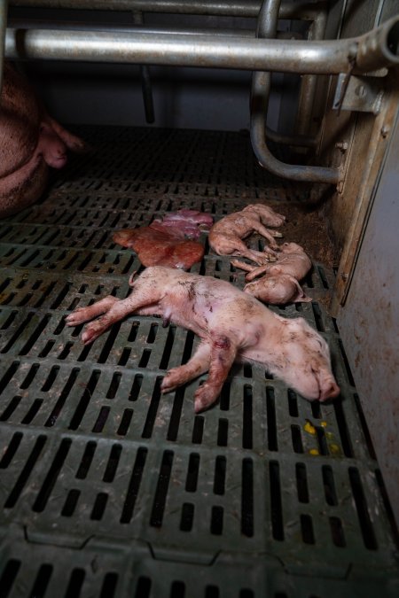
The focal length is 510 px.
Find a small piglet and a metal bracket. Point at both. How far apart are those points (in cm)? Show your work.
Small piglet: at (218, 332), depth ~ 61.7 cm
Metal bracket: at (358, 94), depth ~ 58.9 cm
Gap in the image plane ~ 32.0 cm
Depth gap = 61.7 - 58.9 = 2.8 cm
Total distance = sqrt(gap in the image plane**2 + depth gap**2) = sqrt(32.0**2 + 2.8**2) = 32.1 cm
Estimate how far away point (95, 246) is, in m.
0.856
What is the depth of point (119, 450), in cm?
54.5
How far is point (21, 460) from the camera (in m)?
0.529
